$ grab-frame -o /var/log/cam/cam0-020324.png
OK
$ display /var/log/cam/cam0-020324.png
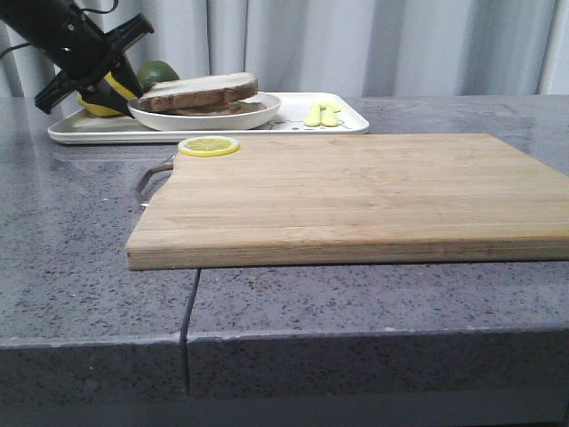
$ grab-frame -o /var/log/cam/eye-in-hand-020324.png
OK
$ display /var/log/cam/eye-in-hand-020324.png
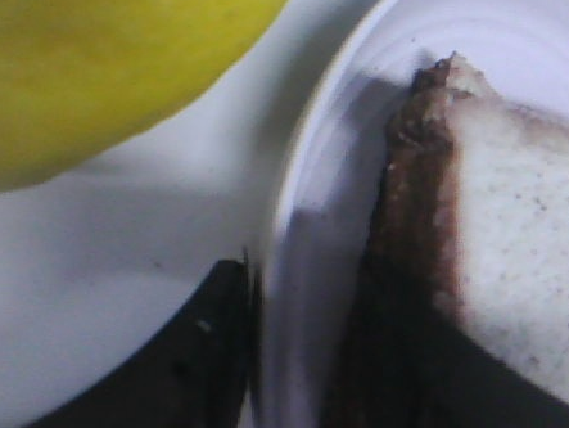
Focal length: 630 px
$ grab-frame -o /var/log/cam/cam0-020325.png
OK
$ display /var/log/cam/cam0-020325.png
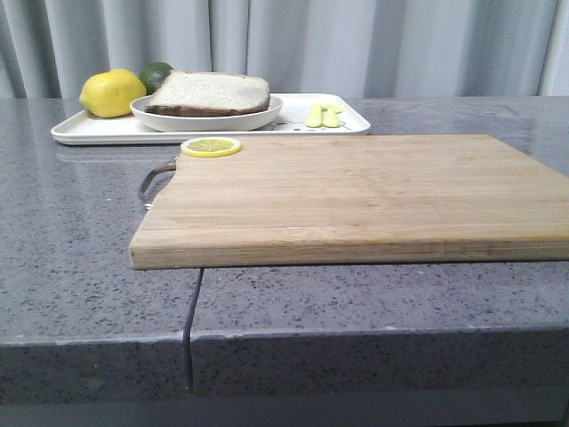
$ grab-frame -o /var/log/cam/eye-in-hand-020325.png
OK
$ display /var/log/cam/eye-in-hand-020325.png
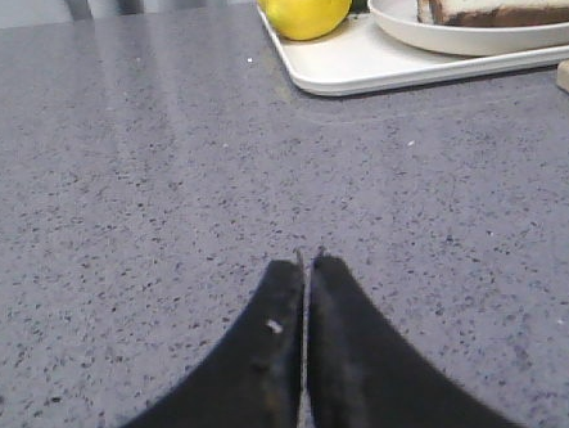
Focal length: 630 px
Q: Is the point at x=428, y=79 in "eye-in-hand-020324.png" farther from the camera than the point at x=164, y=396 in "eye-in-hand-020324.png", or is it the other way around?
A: point at x=428, y=79 in "eye-in-hand-020324.png"
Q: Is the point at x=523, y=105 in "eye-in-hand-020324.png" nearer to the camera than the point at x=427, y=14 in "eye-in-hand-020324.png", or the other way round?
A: point at x=427, y=14 in "eye-in-hand-020324.png"
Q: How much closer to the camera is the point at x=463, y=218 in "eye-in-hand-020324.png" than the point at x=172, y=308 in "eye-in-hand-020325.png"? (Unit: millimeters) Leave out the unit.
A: 107
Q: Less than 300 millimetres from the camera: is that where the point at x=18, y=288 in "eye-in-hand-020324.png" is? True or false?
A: True.
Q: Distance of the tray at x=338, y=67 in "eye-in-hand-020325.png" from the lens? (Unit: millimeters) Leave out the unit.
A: 458
